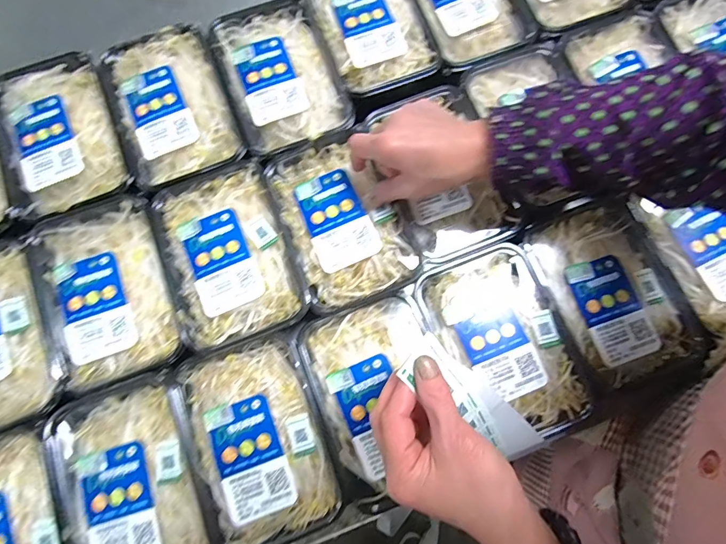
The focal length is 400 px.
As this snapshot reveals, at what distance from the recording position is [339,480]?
0.354 m

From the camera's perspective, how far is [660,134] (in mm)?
281

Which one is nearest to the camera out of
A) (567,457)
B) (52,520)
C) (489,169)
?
(489,169)

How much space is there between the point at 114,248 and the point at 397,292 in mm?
293

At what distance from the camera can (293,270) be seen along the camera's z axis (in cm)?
39.9

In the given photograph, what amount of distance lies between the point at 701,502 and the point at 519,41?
0.458 metres

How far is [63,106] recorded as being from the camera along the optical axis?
16.98 inches

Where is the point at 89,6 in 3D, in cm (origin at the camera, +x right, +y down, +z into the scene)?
(-37.6, -36.6, 54.5)

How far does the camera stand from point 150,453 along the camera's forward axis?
36.0 centimetres

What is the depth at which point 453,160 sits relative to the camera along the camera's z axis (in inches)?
12.63

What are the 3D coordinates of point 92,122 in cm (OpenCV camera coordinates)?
(-29.5, -16.4, 43.3)

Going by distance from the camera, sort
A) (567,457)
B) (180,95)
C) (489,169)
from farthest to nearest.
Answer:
(567,457) → (180,95) → (489,169)

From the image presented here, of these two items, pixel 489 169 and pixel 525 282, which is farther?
pixel 525 282

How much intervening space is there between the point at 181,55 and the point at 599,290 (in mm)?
518

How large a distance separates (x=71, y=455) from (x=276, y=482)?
0.647 ft

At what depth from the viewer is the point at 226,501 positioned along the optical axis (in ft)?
1.156

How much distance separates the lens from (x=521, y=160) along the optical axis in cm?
30.3

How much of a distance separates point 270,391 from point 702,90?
0.413m

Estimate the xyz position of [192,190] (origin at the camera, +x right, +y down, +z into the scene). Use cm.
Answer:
(-17.9, -8.6, 41.7)

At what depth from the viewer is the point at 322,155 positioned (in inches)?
16.83

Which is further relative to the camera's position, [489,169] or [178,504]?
[178,504]

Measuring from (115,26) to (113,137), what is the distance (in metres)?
0.234

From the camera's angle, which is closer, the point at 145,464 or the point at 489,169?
the point at 489,169
